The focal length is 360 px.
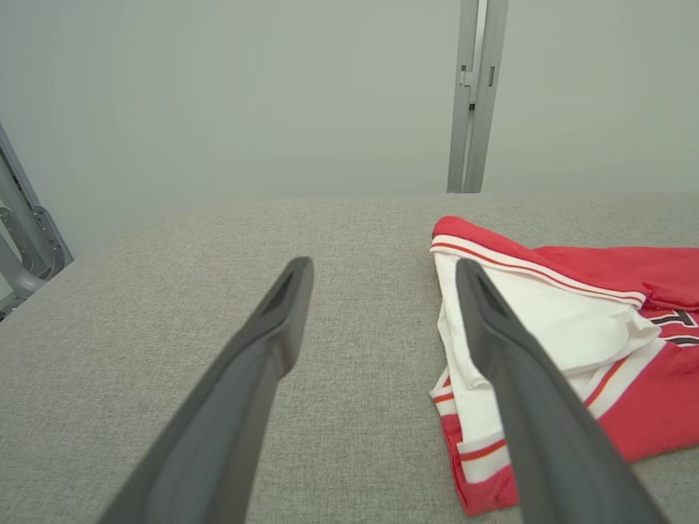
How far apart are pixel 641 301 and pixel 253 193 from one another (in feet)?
2.502

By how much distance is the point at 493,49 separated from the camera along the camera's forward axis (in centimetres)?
62.7

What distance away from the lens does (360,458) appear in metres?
0.202

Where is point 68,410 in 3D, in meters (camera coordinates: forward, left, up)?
(0.242, 0.186, -0.098)

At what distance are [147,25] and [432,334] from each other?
0.774m

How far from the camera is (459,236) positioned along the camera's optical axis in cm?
29.5

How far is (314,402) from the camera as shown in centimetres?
23.0

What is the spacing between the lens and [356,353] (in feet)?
0.837

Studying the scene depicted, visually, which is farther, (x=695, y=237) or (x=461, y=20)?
(x=461, y=20)

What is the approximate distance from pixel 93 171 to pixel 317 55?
584 mm

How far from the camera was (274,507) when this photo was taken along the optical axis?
0.188 meters

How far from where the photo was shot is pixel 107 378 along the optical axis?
0.853 ft

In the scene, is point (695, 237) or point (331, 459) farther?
point (695, 237)

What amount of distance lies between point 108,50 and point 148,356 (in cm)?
71.2

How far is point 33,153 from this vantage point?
815mm

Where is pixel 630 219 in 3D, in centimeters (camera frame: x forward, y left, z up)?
(38.4, -32.6, 4.9)

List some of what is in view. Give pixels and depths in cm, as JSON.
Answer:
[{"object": "wall", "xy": [199, 94], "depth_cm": 72.1}]

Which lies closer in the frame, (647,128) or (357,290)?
(357,290)
